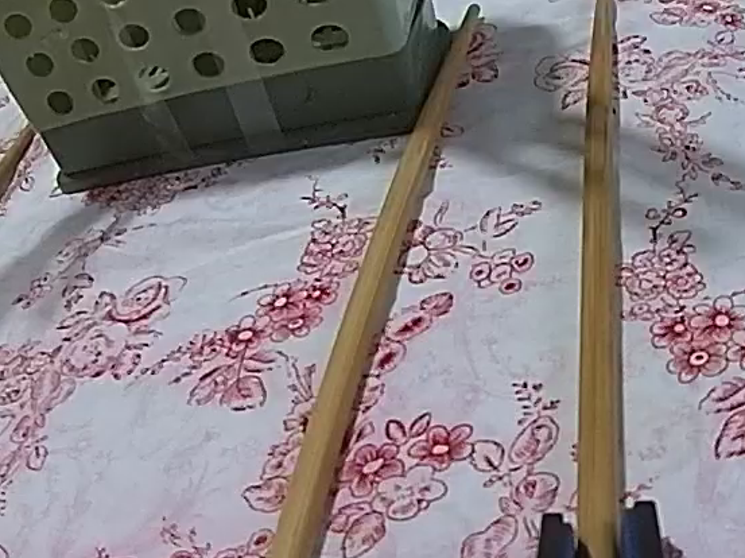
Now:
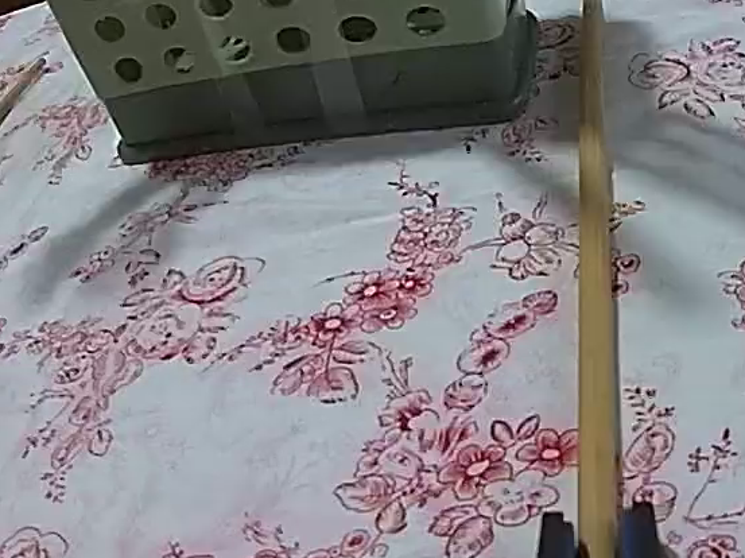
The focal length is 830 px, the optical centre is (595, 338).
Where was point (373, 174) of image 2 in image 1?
[288, 190]
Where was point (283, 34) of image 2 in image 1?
[198, 60]
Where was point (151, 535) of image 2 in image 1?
[80, 542]
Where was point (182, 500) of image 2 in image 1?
[108, 508]
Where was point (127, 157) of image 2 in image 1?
[66, 186]
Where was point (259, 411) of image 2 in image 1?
[177, 421]
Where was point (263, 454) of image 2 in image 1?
[180, 462]
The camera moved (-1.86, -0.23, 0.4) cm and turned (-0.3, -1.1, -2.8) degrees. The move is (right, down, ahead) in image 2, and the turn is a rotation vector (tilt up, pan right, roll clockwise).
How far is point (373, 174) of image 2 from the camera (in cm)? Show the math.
Same point in image 1: (288, 190)
Lens distortion: too large to triangulate
Estimated depth ~ 20.5 cm
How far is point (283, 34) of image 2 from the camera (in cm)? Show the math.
Same point in image 1: (198, 60)
Lens distortion: too large to triangulate
Estimated depth ~ 19.5 cm
